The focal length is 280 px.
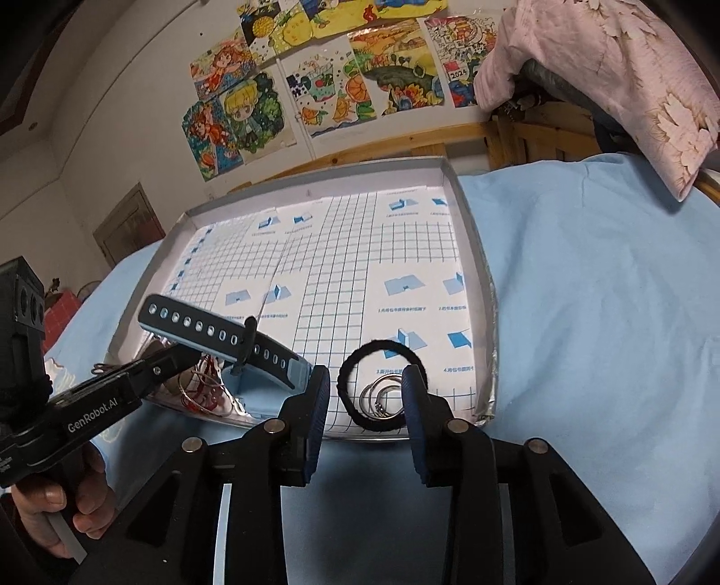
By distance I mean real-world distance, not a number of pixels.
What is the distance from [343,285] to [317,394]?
12.3 cm

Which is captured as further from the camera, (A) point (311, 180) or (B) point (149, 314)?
(A) point (311, 180)

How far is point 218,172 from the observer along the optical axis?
1.027 m

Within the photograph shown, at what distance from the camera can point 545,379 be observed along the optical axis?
0.376ft

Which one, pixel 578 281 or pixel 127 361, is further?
pixel 127 361

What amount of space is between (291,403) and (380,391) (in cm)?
7.8

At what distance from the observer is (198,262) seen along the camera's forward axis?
28.4cm

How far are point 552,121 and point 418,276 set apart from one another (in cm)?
64.9

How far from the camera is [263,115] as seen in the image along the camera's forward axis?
85.7 centimetres

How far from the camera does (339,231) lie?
250mm

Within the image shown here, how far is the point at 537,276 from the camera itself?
15.5 cm

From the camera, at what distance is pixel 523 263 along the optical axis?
0.167 meters

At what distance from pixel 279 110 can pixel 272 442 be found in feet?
3.728

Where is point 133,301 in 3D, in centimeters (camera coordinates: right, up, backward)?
(-27.3, 0.3, -24.7)

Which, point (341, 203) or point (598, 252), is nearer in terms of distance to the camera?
point (598, 252)

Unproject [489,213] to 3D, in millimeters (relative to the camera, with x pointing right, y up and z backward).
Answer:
(115, 82, -223)

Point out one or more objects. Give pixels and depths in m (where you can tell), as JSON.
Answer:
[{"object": "silver rings", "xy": [381, 396]}, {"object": "black hair tie", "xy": [344, 396]}, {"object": "tray", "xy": [473, 252], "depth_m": 0.174}]

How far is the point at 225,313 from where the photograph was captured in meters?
0.223
